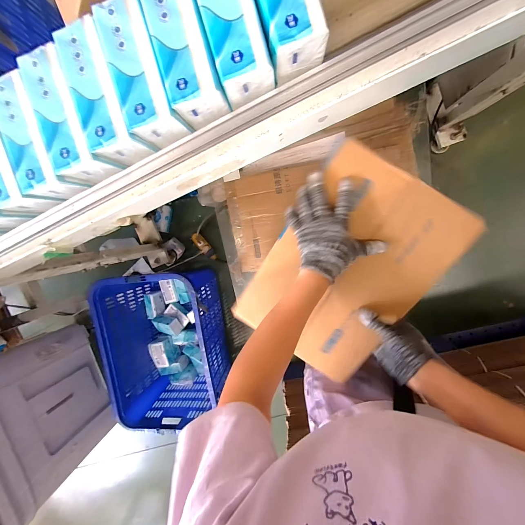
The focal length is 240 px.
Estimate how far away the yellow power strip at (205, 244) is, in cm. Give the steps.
Edges: (194, 232), (214, 259)
True size: about 16.8 cm
Size in pixels = sqrt((214 - 194)^2 + (259 - 232)^2) = 34 px
Distance from the camera = focal length * true size / size in pixels = 240 * 16.8 / 34 = 118.6 cm
